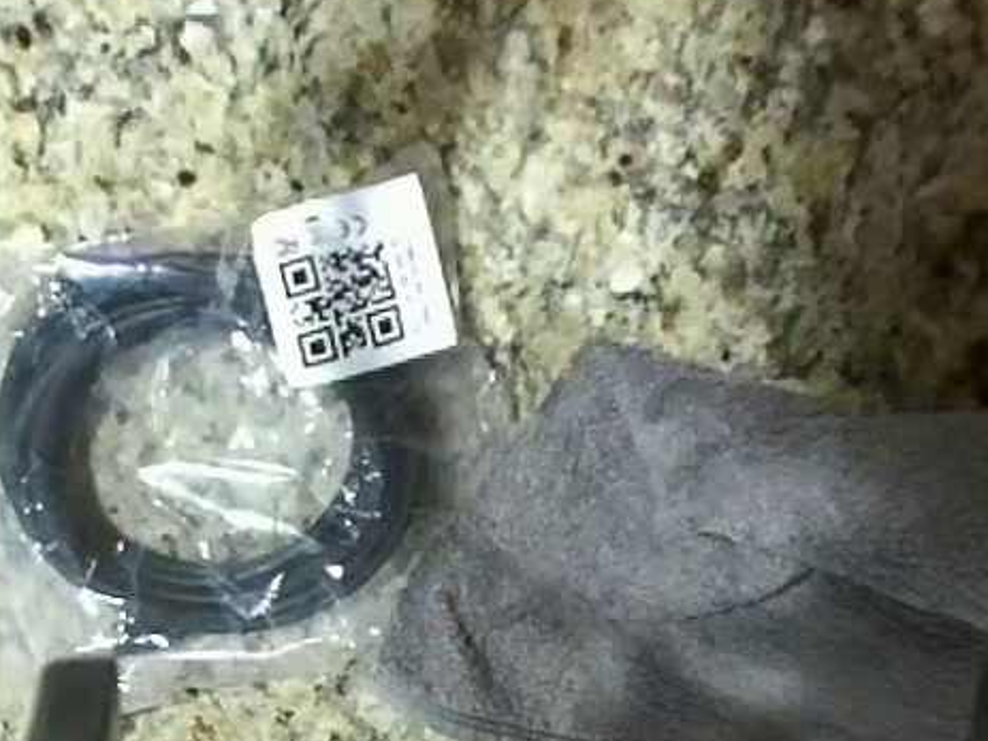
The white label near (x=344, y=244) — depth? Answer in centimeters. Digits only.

43.1

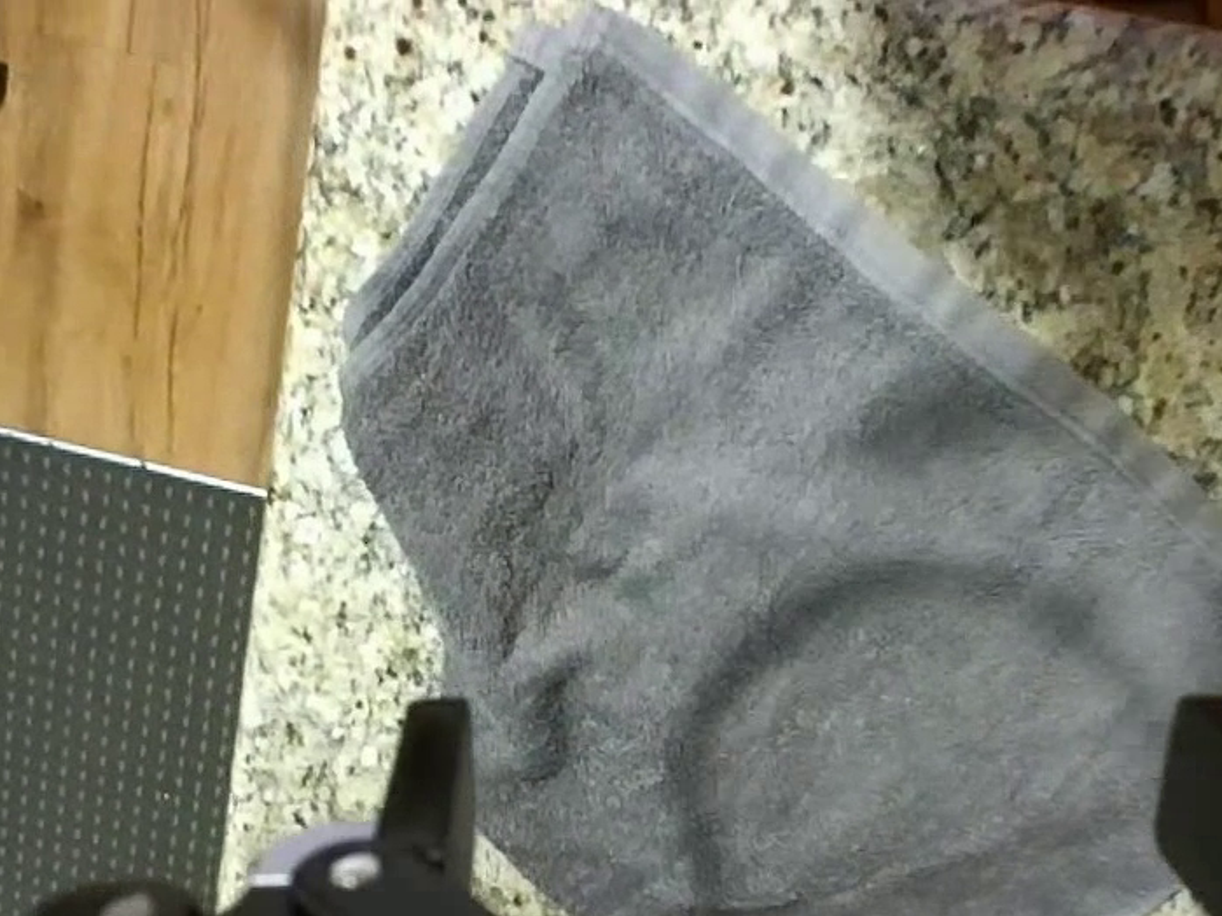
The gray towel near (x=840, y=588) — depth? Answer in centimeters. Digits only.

49.9

